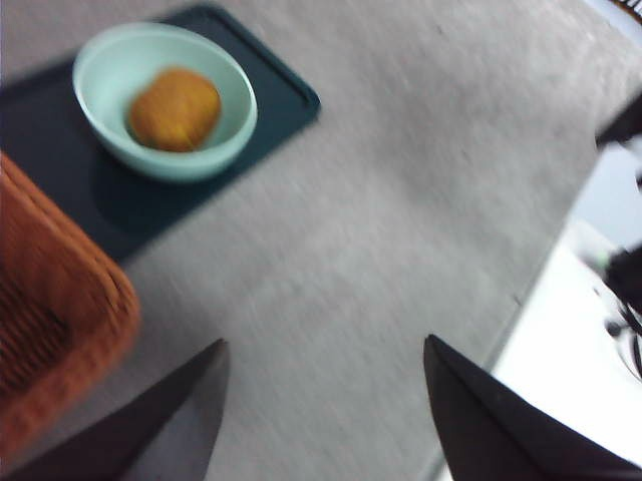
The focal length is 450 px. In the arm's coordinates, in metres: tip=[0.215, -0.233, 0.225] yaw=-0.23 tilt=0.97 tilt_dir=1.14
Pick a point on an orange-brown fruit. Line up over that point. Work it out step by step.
Orange-brown fruit: pixel (177, 107)
Spot straight below the gripper: (243, 459)
Gap right in the picture ≈ -0.078 m
Gap up in the picture ≈ 0.223 m
Picture right, in the arm's axes = (cos(yaw), sin(yaw)) = (cos(-0.23), sin(-0.23)) = (0.974, -0.228)
Picture up, in the arm's axes = (-sin(yaw), cos(yaw)) = (0.228, 0.974)
Move = gap right × picture right + gap up × picture up = -0.078 × (0.974, -0.228) + 0.223 × (0.228, 0.974) = (-0.025, 0.235) m
New position = tip + move = (0.215, -0.233) + (-0.025, 0.235) = (0.190, 0.002) m
Distance to move = √((-0.025)² + 0.235²) = 0.236 m
Already lined up (within 0.02 m)? 0.236 ≥ 0.02, so no
